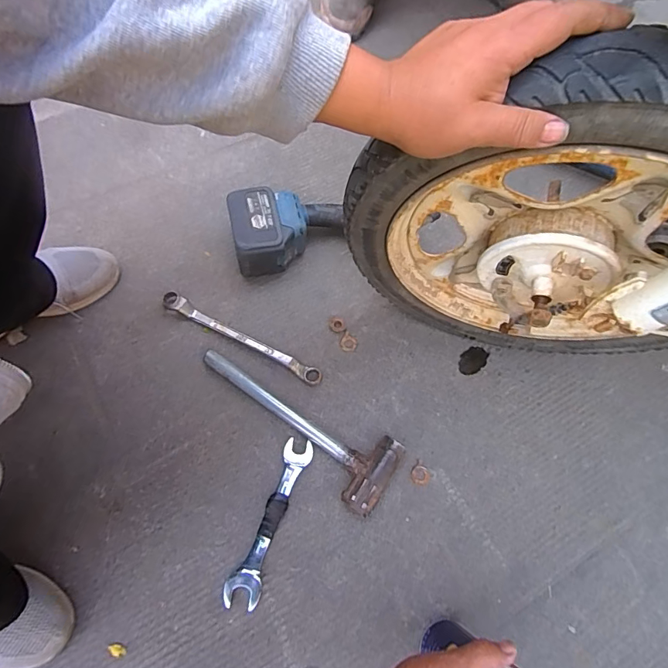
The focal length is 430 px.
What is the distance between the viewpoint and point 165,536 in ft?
1.718

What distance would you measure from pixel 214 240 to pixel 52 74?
450mm

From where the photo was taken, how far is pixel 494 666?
0.346 meters

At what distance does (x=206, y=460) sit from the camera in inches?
21.91

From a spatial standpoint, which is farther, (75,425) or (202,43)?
(75,425)

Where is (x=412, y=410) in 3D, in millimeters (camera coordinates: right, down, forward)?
(108, 105, 591)

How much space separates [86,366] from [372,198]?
0.460m

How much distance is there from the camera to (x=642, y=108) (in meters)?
0.251

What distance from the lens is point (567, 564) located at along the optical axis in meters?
0.530

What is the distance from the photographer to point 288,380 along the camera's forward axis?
59.9 cm

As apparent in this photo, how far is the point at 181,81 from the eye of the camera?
250 millimetres

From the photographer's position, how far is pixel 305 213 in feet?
2.100

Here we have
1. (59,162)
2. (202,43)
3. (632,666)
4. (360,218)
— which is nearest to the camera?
(202,43)

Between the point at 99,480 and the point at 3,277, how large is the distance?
0.280 meters

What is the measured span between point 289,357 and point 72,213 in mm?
421

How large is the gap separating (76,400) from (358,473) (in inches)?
15.27

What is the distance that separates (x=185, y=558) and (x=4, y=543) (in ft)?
0.689

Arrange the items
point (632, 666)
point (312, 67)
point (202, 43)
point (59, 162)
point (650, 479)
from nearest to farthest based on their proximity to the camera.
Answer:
1. point (202, 43)
2. point (312, 67)
3. point (632, 666)
4. point (650, 479)
5. point (59, 162)

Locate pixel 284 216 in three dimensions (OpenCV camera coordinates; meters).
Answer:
(-0.071, -0.166, 0.611)

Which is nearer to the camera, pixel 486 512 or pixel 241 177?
pixel 486 512

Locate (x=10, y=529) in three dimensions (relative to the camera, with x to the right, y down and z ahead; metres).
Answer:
(-0.383, 0.232, 0.509)

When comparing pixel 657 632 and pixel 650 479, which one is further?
pixel 650 479

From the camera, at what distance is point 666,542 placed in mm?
541
